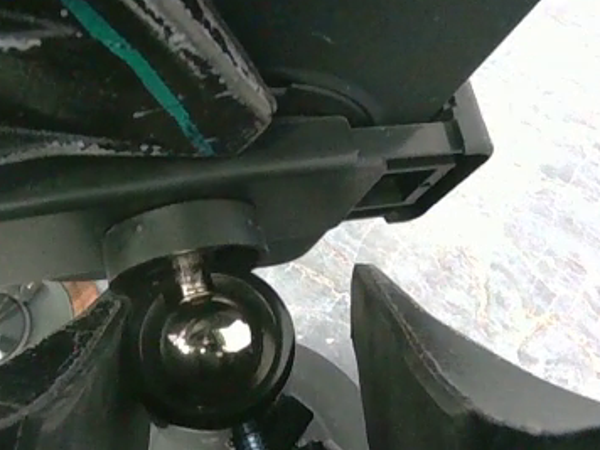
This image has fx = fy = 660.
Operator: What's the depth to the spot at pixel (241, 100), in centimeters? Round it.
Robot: 9 cm
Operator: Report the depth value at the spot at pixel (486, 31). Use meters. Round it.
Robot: 0.09 m
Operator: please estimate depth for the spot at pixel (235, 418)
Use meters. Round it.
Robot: 0.11 m
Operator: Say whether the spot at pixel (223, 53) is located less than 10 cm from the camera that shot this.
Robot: yep
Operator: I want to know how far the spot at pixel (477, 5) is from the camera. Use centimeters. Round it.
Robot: 9 cm
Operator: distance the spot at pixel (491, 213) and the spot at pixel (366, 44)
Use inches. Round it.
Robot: 9 in
